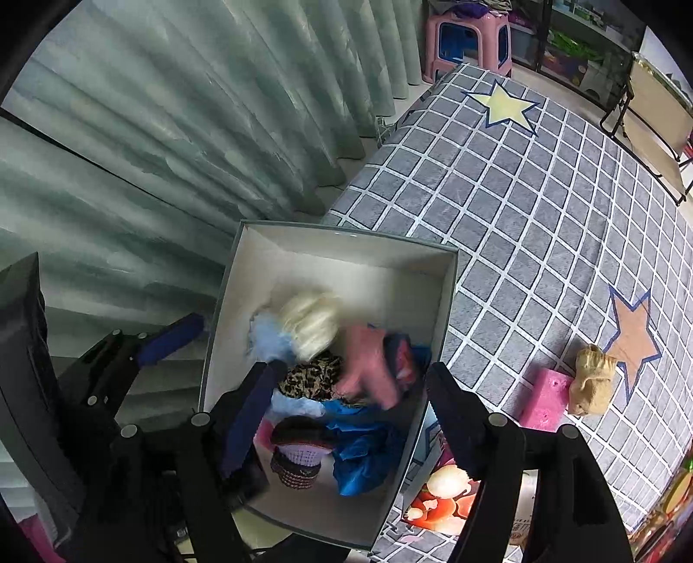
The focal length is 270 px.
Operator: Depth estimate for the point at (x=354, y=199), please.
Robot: roughly 315 mm
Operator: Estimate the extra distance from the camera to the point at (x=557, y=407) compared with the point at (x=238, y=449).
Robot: roughly 123 mm
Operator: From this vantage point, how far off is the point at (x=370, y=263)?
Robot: roughly 285 mm
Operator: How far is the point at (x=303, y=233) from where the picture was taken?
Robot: roughly 238 mm
